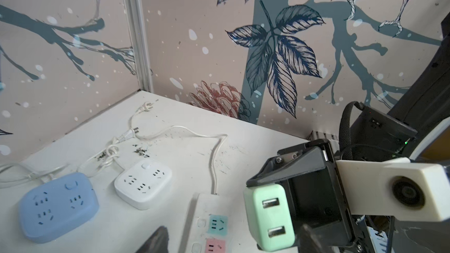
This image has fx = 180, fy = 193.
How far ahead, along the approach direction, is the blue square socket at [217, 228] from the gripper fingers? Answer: 0.157 m more.
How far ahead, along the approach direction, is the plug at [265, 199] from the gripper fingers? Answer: 0.032 m more.
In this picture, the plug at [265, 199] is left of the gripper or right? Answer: Should be right.
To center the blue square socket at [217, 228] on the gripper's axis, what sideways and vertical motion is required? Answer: Move 0.026 m to the left and 0.208 m down.
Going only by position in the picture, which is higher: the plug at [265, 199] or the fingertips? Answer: The plug at [265, 199] is higher in the picture.
